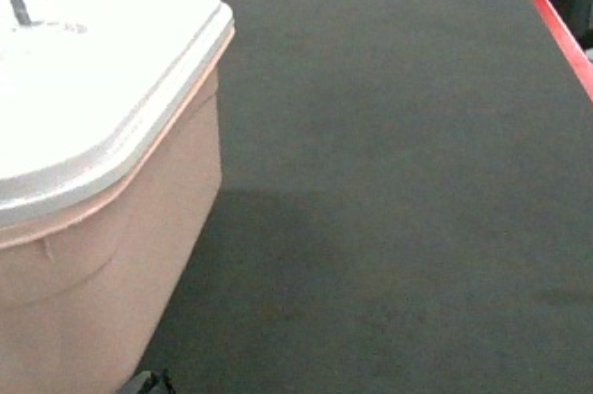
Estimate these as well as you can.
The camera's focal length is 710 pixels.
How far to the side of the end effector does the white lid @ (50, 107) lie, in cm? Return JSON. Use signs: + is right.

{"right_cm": -17.0}

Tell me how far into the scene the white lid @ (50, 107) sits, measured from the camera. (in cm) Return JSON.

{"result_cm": 32.9}

